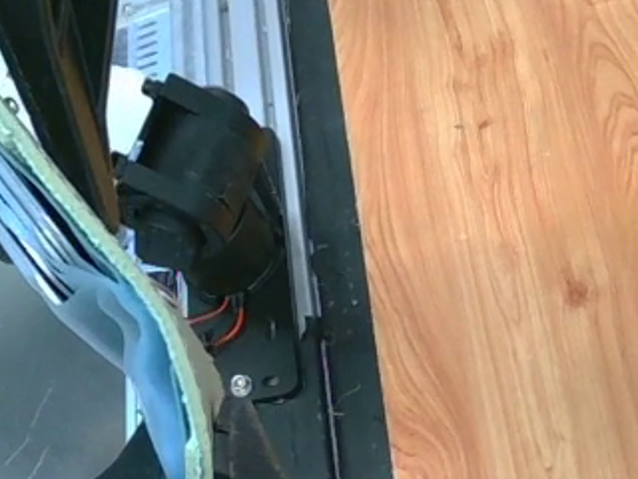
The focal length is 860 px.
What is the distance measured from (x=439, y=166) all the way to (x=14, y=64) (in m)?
0.417

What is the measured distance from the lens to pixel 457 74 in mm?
586

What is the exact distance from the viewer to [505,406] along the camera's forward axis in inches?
18.36

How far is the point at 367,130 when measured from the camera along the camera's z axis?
58.7 cm

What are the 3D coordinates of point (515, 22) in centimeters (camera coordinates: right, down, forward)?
(12.8, -14.1, 59.2)

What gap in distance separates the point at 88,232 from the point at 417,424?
395mm

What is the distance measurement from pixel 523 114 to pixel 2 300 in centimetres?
38.3

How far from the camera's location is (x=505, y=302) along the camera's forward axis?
496mm

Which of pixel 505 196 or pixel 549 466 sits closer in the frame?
pixel 549 466

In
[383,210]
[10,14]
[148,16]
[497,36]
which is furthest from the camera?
[148,16]

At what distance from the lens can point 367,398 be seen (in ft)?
1.644

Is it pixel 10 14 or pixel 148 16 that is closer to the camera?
pixel 10 14

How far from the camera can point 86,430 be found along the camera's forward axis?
536mm

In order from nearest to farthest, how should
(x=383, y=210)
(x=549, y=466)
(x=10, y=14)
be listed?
(x=10, y=14)
(x=549, y=466)
(x=383, y=210)

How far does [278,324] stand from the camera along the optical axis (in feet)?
1.720

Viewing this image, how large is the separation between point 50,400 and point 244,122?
0.785 feet

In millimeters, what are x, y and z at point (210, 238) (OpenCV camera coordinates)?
(-58, 0, 447)

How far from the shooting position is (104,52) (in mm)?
198

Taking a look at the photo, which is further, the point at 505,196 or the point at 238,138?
the point at 505,196

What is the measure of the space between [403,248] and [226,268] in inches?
4.36

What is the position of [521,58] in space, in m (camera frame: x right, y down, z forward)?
(0.129, -0.115, 0.577)

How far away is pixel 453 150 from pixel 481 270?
0.289 feet

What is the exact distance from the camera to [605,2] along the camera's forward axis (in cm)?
57.7
